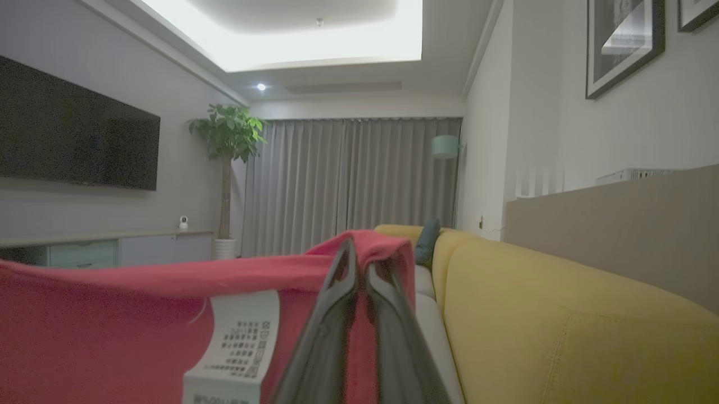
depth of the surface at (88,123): 199 centimeters
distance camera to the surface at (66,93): 184 centimeters
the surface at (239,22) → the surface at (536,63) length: 255 centimeters
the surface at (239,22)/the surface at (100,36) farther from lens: The surface at (239,22)
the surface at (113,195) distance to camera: 229 centimeters
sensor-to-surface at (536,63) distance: 156 centimeters
